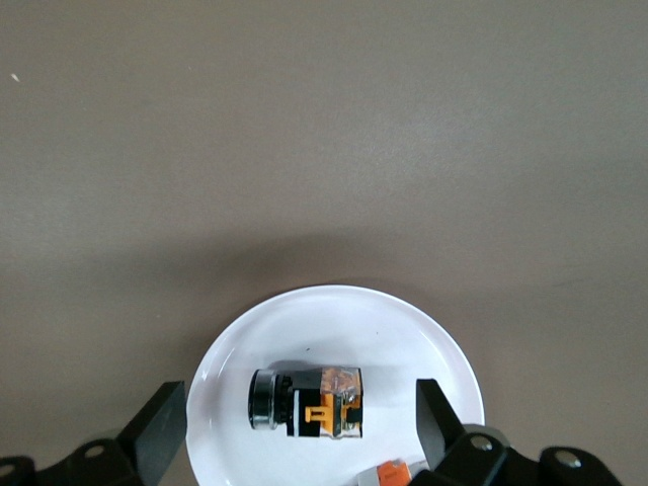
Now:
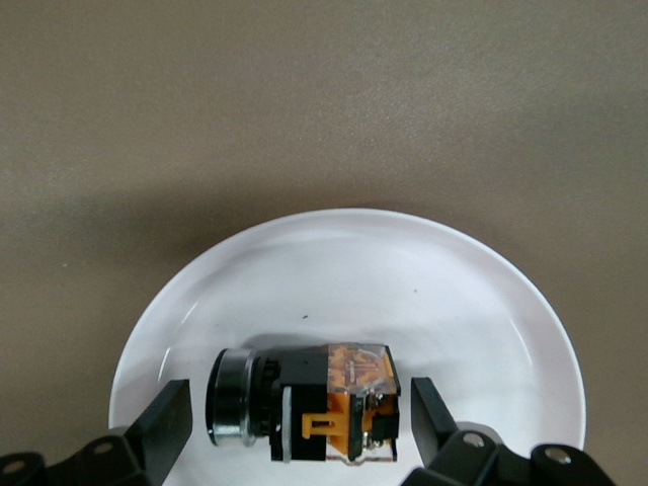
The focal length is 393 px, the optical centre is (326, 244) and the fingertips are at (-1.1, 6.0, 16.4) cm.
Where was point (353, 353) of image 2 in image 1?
[338, 372]
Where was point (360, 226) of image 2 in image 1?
[342, 294]
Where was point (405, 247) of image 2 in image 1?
[371, 307]
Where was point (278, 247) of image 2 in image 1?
[292, 306]
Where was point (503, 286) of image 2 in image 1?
[431, 332]
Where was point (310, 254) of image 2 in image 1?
[311, 310]
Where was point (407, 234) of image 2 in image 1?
[372, 299]
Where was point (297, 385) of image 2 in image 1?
[302, 389]
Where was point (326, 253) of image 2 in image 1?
[322, 309]
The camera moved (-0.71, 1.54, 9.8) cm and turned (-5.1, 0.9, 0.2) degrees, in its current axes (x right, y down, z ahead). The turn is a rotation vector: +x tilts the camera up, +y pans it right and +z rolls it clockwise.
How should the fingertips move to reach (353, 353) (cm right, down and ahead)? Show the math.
Match in image 1: (338, 372)
Lens distortion: small
Corrected for the turn = (338, 372) rotated by (5.1, -0.9, -0.2) degrees = (332, 334)
Shift in x = 332 - 353 = -21 px
Pixels from centre = 332 - 326 = 6 px
Depth = (focal length * move right - pixels from centre * move ahead) / shift = (393 * (-0.71) - 6 * 9.8) / (-21) = (-279.03 - 58.8) / (-21) = -337.83 / (-21) = 16.1 cm
Right of the camera = (x - centre x) * depth / focal length = (353 - 326) * 16.1 / 393 = 1.1 cm
Down from the camera = (y - centre y) * depth / focal length = (353 - 244) * 16.1 / 393 = 4.5 cm
From the fingertips = (right, down, depth) - fingertips = (1.1, 4.5, 16.1) - (-1.1, 6.0, 16.4) = (2.2, -1.5, -0.3) cm
If I closed now, would that point be between the fingertips? maybe
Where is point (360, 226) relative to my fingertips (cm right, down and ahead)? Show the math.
Match in image 1: (342, 294)
Lens distortion: small
Corrected for the turn = (342, 294) rotated by (5.1, -0.9, -0.2) degrees = (336, 259)
Shift in y = 259 - 226 = 33 px
Pixels from centre = 259 - 244 = 15 px
Depth = (focal length * move down - pixels from centre * move ahead) / shift = (393 * 1.54 - 15 * 9.8) / 33 = (605.22 - 147) / 33 = 458.22 / 33 = 13.9 cm
Right of the camera = (x - centre x) * depth / focal length = (360 - 326) * 13.9 / 393 = 1.2 cm
Down from the camera = (y - centre y) * depth / focal length = (226 - 244) * 13.9 / 393 = -0.6 cm
From the fingertips = (right, down, depth) - fingertips = (1.2, -0.6, 13.9) - (-1.1, 6.0, 16.4) = (2.3, -6.6, -2.5) cm
If I closed now, would that point be between the fingertips? no
